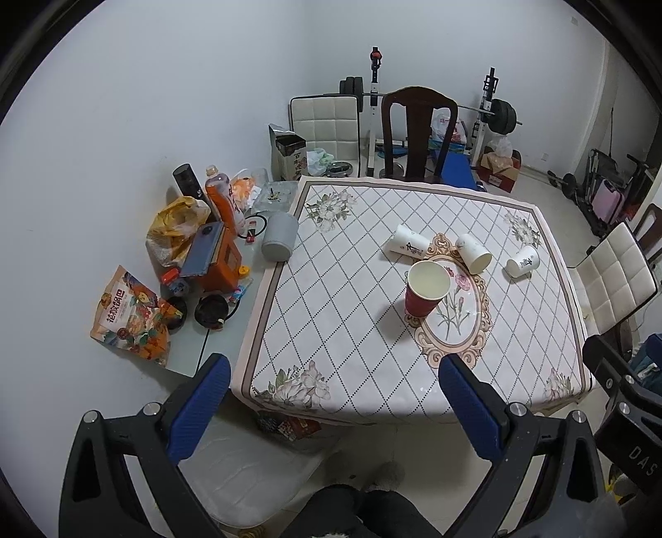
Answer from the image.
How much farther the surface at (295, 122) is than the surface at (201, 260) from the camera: 0.807 m.
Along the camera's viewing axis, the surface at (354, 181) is 0.821 m out.
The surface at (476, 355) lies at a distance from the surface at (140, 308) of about 0.746 m.
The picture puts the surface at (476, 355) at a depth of 0.471 m.
